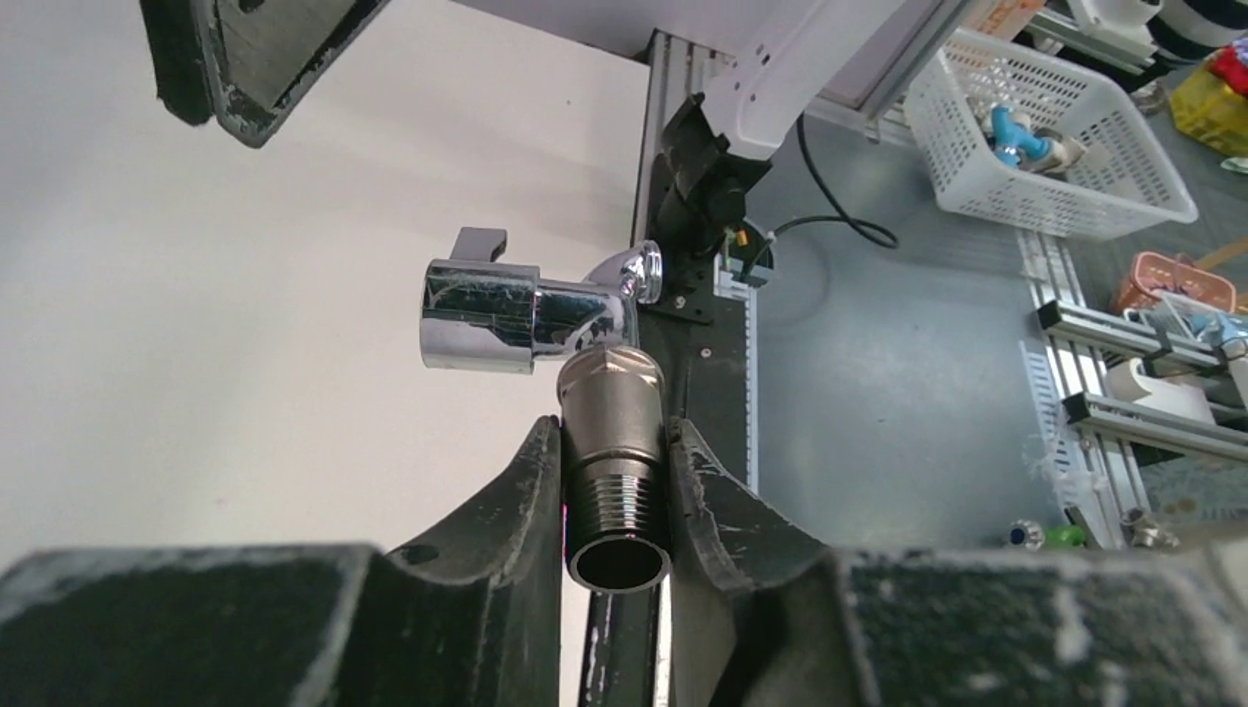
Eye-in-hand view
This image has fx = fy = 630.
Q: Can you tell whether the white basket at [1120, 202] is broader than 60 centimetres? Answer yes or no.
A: No
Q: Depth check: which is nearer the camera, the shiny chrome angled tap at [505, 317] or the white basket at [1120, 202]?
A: The shiny chrome angled tap
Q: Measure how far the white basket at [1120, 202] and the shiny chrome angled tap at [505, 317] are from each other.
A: 869 millimetres
